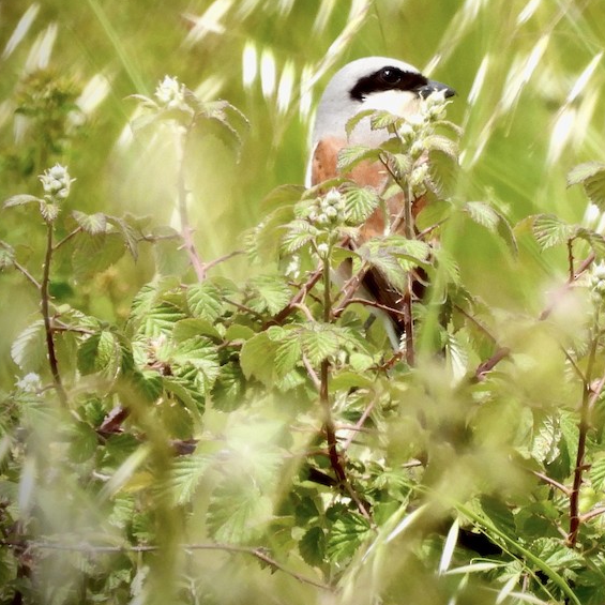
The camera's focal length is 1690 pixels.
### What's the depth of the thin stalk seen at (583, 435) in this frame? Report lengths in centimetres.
48.5 cm.

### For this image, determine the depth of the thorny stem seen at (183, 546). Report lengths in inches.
18.4 in.

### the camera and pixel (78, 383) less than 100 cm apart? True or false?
True.

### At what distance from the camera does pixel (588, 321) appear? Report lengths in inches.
19.0 in.

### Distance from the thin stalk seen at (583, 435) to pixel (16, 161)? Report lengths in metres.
0.297 m.

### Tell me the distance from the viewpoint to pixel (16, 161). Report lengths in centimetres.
67.6 cm.

